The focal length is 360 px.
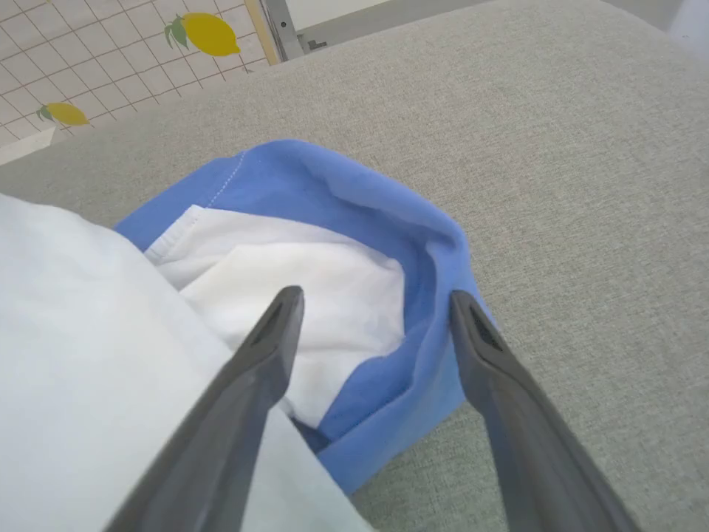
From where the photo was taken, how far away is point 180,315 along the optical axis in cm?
14.7

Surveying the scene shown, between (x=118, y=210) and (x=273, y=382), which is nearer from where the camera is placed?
(x=273, y=382)

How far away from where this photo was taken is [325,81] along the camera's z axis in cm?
26.5

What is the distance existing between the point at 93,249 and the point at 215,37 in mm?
693

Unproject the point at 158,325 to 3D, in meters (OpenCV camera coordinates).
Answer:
(-0.078, 0.024, 0.147)

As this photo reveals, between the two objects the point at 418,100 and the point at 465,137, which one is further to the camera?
the point at 418,100

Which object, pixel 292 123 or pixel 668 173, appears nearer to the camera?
pixel 668 173

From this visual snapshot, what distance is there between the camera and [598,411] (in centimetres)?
12.9

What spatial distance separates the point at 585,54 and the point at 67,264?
1.051 feet

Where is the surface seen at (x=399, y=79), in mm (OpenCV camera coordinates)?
(32, -129, 249)

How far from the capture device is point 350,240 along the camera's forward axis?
163 millimetres

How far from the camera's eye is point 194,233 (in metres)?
0.18

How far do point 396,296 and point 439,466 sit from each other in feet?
0.21

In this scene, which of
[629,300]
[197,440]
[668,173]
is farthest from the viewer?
[668,173]

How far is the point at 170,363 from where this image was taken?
14.3 cm

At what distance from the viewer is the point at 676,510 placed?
0.364ft

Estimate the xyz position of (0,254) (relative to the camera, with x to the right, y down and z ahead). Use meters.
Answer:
(-0.150, -0.005, 0.152)

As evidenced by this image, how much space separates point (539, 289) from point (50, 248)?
0.21 m

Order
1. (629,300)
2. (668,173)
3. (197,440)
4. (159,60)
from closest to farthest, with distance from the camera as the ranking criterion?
(197,440), (629,300), (668,173), (159,60)

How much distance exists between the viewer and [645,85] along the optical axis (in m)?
0.21

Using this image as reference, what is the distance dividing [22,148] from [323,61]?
2.574 feet

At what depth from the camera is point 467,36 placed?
0.876 feet

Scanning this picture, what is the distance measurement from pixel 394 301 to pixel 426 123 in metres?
0.12
